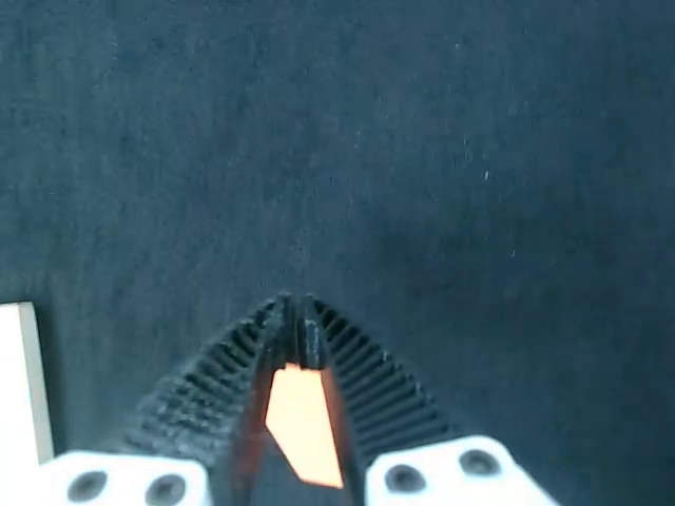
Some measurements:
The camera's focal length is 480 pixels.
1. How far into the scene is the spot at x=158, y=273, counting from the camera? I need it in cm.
Close to 17.0 centimetres.
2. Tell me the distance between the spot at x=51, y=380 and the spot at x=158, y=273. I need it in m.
Around 0.052 metres.
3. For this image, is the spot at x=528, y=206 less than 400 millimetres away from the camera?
yep
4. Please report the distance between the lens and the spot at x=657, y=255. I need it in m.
0.169 metres or so.
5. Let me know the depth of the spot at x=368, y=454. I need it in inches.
About 3.2 inches from the camera.
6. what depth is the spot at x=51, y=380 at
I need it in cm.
The spot at x=51, y=380 sits about 16.8 centimetres away.
